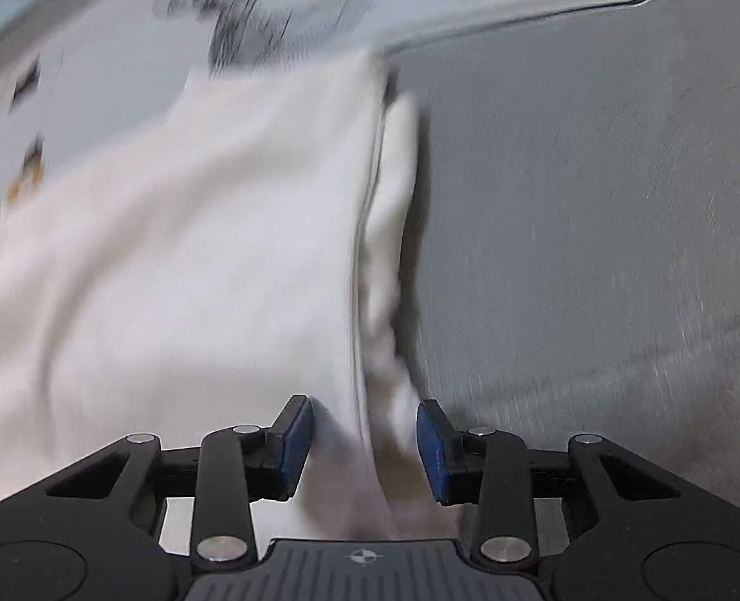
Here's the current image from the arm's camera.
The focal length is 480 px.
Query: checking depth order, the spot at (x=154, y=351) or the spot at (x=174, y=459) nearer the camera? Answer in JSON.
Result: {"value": "spot at (x=174, y=459)"}
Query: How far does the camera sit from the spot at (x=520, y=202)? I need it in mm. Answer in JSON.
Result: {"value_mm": 210}
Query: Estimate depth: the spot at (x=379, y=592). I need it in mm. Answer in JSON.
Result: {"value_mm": 51}
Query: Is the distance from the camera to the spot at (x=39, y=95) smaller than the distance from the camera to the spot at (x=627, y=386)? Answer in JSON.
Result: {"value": false}
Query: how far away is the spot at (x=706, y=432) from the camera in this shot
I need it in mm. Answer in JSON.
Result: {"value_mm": 157}
